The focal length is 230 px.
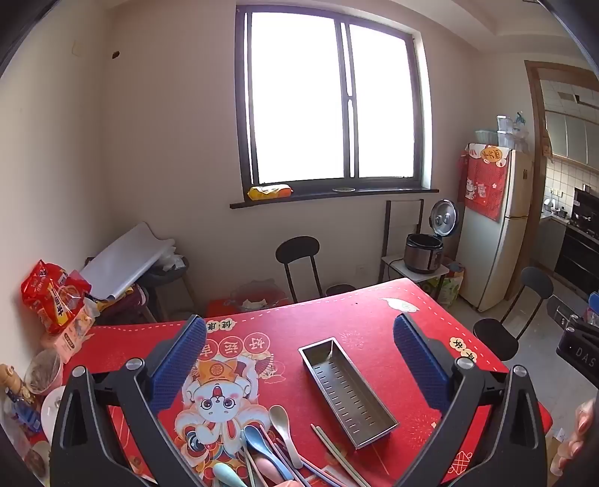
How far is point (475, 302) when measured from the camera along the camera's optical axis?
4.936 feet

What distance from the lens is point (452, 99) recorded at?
50.56 inches

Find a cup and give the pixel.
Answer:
[43,371]

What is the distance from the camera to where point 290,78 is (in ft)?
3.752

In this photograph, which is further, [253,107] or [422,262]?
[422,262]

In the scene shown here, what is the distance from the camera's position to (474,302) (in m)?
1.515

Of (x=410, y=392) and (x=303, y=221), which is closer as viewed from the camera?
(x=410, y=392)

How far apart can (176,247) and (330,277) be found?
3.408 feet

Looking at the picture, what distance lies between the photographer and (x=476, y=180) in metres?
1.361

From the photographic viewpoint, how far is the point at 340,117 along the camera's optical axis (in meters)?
1.328

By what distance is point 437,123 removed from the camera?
136.6cm

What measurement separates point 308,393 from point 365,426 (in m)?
0.148

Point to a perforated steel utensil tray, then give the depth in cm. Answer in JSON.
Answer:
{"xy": [346, 388], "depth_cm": 44.0}

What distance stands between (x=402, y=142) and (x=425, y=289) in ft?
3.862

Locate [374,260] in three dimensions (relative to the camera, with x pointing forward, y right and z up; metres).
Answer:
(1.664, 0.580, -0.079)

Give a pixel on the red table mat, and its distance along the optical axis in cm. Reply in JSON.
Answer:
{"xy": [300, 330], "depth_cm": 63.0}

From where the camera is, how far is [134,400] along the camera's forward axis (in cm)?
4.7

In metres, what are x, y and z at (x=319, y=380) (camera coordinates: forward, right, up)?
(0.467, 0.051, -0.298)

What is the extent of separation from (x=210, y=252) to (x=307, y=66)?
133.2cm

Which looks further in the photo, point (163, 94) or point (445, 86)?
point (445, 86)
